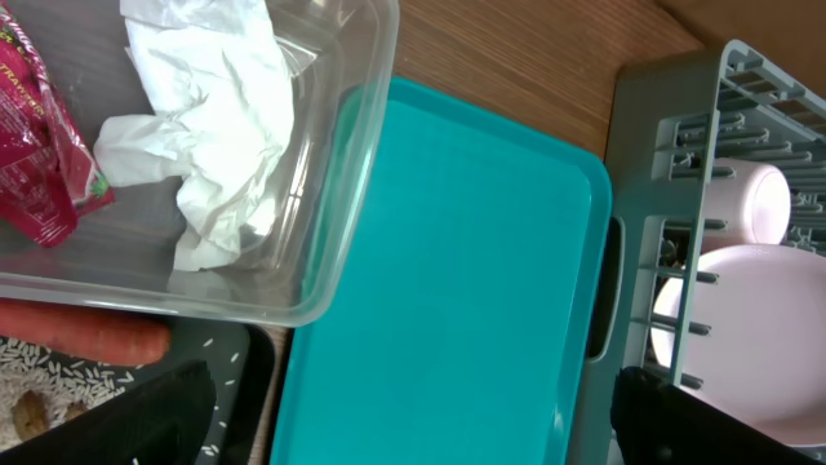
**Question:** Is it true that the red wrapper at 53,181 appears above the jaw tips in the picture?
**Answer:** yes

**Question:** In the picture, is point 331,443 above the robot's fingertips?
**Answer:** no

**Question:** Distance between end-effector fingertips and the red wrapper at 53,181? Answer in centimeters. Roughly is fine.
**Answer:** 23

